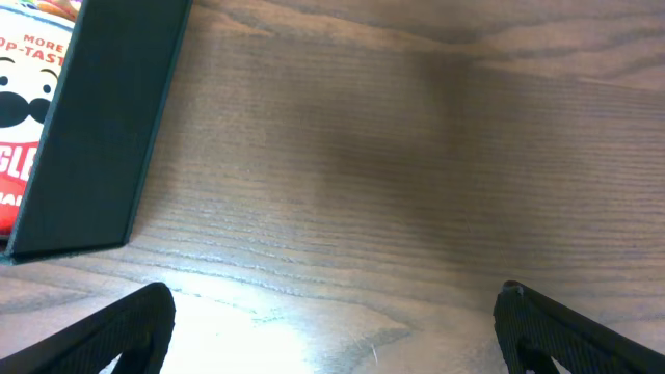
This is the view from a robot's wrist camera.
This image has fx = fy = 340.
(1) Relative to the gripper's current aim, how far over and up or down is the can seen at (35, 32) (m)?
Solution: 0.130 m left, then 0.071 m up.
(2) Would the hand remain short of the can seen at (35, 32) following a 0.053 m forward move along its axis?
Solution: Yes.
